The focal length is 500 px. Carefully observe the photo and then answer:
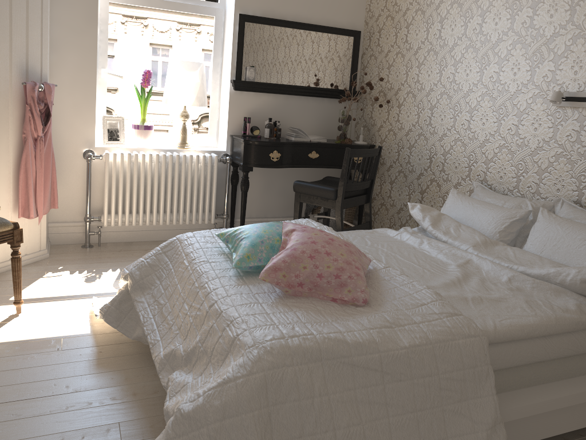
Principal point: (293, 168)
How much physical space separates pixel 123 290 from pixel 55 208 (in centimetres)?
160

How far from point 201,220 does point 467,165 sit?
6.29ft

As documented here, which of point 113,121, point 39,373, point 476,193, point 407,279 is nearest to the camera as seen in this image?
point 407,279

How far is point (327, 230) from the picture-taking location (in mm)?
2296

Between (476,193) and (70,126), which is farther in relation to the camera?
(70,126)

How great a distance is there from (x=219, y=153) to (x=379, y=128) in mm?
1269

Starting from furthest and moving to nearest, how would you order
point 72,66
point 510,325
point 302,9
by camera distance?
point 302,9, point 72,66, point 510,325

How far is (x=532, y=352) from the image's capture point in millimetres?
1623

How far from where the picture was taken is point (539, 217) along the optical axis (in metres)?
2.29

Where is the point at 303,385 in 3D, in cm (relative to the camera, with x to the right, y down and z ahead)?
(2, 53, 125)

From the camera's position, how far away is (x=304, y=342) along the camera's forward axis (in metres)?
1.32

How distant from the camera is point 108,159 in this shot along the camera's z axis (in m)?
3.44

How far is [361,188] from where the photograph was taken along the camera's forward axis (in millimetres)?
3367

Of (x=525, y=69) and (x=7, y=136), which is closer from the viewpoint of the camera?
(x=525, y=69)

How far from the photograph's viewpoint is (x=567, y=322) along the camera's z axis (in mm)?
1671

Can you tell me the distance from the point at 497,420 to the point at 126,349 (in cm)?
152

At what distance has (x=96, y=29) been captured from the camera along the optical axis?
135 inches

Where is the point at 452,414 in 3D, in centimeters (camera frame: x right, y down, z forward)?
(43, 66, 136)

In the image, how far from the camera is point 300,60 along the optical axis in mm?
4044

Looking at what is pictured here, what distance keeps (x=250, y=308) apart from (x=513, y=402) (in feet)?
2.76

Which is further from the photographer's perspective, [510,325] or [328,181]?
[328,181]

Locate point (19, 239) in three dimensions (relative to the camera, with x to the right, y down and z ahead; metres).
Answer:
(-1.31, 0.34, 2.42)

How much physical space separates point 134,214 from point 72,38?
1.26 m
